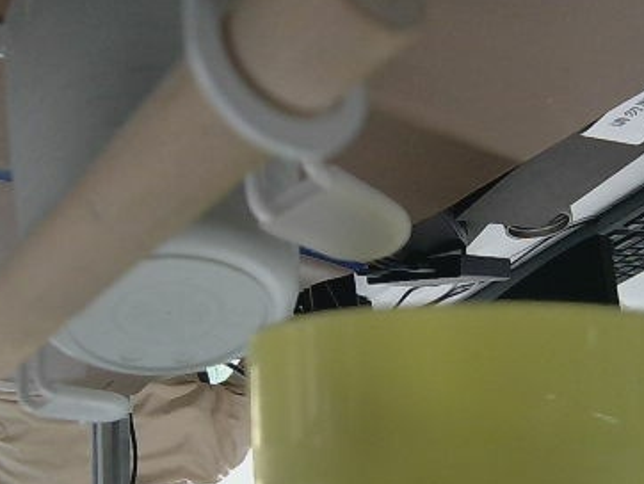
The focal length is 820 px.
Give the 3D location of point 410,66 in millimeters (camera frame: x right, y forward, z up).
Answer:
(40, 375, 79)

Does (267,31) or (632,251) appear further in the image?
(632,251)

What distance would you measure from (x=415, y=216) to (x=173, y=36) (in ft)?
1.13

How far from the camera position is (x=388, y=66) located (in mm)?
373

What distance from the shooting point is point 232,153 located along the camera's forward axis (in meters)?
0.09

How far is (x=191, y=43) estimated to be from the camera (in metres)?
0.08

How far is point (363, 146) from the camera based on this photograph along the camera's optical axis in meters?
0.43

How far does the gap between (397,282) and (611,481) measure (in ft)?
2.21

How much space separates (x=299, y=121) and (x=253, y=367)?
0.06 meters

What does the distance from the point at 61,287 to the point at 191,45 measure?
0.05 meters

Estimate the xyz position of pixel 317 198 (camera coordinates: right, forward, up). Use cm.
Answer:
(-0.1, 14.0, 0.7)

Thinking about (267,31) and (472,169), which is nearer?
(267,31)

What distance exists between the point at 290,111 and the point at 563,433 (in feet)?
0.18

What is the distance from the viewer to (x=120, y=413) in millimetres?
251

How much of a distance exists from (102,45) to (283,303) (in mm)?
67

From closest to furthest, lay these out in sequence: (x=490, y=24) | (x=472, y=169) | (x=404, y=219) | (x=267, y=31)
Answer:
(x=267, y=31) → (x=404, y=219) → (x=490, y=24) → (x=472, y=169)

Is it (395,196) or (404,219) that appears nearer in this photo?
(404,219)

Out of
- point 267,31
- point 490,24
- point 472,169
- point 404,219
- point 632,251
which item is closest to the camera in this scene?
point 267,31

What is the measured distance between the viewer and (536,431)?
0.10m

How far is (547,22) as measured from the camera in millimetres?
352

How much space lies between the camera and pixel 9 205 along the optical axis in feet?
1.52

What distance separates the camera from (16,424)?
4.581ft

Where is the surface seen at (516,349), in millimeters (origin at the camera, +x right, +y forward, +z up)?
(25, 103, -14)
